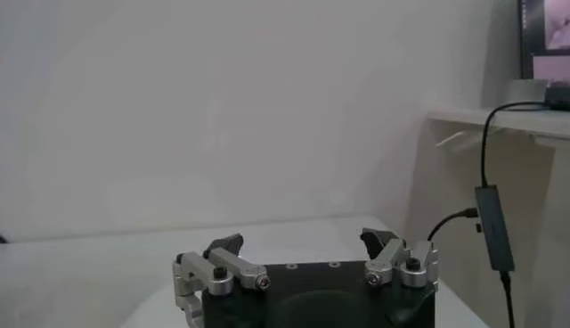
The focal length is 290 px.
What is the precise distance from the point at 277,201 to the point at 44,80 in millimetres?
463

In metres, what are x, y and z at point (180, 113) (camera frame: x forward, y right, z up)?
(0.534, -0.195, 0.102)

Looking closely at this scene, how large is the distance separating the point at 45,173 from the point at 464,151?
0.79 metres

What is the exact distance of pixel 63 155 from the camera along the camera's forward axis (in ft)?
1.75

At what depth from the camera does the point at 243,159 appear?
1.868 ft

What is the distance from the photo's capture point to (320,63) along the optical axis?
1.739ft

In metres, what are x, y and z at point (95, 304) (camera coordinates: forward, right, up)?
(0.377, -0.249, -0.175)

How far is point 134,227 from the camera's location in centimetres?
58.8

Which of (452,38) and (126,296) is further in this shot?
(452,38)

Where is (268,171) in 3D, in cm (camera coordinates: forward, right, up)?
(58.1, -3.7, -0.4)

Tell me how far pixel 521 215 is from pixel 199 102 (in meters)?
0.61

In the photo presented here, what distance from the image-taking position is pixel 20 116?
50.9 cm

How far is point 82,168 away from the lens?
21.43 inches

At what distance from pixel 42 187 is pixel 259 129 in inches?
16.64

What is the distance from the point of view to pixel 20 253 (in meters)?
0.52

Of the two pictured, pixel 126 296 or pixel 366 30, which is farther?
pixel 366 30

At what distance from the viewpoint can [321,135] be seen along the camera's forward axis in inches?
22.39

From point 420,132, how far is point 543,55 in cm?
23.2

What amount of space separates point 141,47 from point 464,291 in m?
0.82

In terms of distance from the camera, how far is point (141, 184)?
22.21 inches
